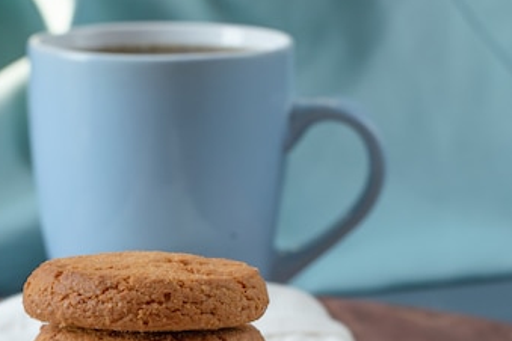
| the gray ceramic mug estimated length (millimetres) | 127 |
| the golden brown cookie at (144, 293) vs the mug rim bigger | mug rim |
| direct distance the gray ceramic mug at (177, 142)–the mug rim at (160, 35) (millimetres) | 68 |
